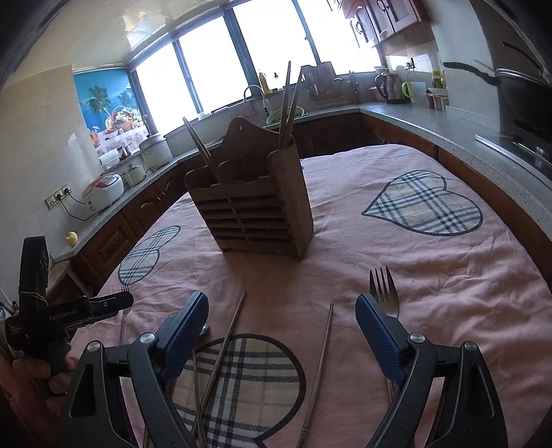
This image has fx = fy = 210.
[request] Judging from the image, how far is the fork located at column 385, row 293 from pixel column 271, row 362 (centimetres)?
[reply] Around 12.9 centimetres.
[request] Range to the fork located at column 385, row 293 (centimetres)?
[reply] It's 18.9 centimetres away.
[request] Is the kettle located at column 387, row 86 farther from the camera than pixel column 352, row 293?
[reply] Yep
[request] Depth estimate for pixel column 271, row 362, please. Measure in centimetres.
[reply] 17.2 centimetres from the camera.
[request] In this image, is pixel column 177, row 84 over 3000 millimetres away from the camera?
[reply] Nope
